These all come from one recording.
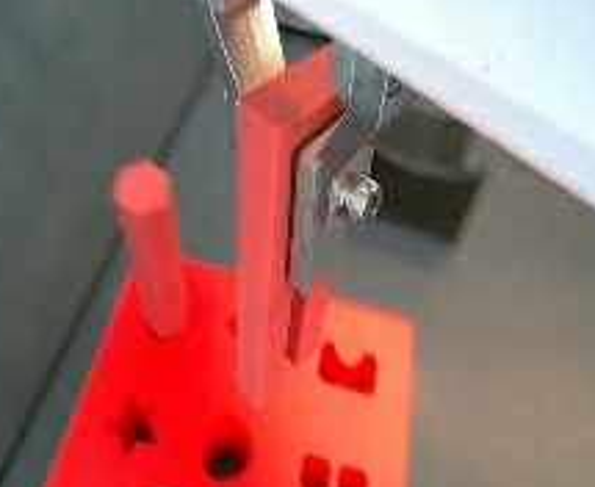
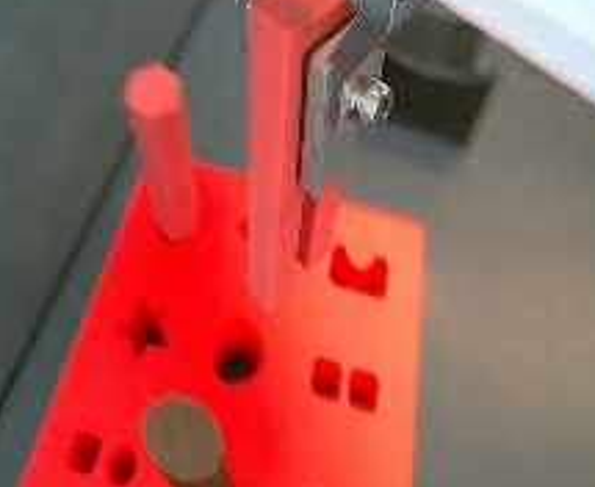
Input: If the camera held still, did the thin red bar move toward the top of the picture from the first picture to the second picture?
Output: Yes
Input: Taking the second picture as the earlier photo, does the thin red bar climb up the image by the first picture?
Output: No
